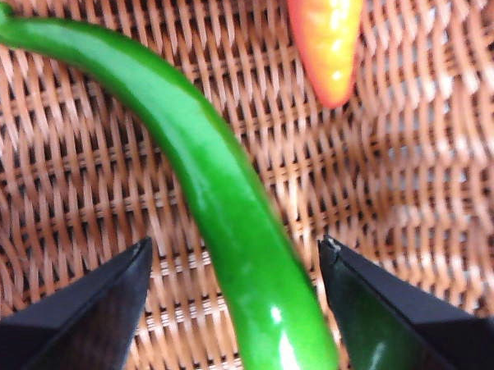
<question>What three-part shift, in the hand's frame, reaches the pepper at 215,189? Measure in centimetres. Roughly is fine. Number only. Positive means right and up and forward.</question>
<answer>-1, 3, -1</answer>
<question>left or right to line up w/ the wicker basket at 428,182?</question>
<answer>right</answer>
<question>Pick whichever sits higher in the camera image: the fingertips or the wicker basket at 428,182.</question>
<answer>the wicker basket at 428,182</answer>
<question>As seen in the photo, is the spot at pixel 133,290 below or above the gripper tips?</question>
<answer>below</answer>
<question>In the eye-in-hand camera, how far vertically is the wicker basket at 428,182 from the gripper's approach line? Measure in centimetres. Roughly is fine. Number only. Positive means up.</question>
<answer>2</answer>
